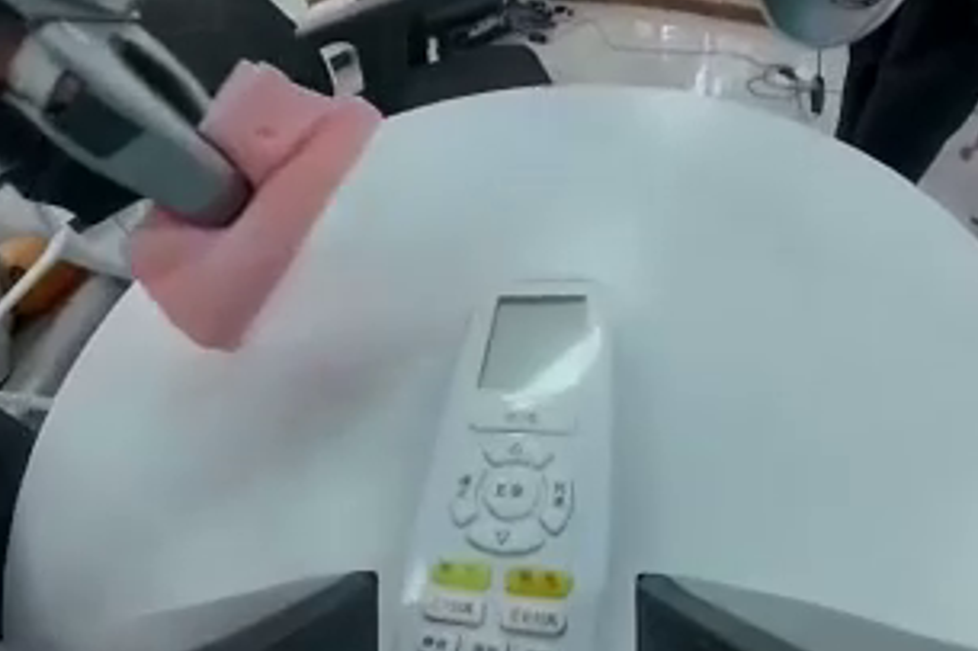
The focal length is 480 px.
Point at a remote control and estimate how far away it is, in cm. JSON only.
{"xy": [508, 530], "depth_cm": 11.8}
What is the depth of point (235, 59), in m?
0.700
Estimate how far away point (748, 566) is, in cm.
12.2
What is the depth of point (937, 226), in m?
0.188
